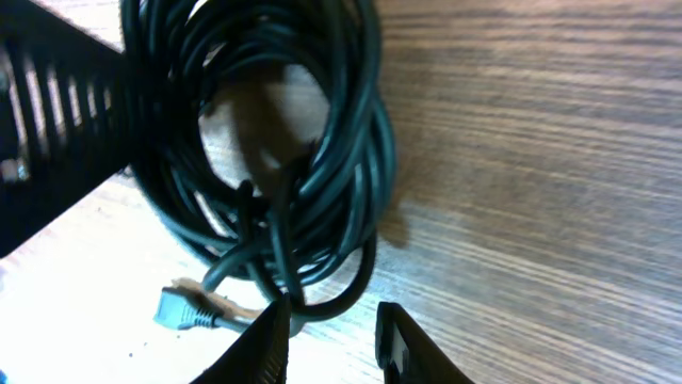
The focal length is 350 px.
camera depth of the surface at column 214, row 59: 132 mm
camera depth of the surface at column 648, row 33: 84 mm
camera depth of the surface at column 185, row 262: 197 mm
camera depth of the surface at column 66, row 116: 93 mm
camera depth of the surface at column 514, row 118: 102 mm
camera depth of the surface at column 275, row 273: 122 mm
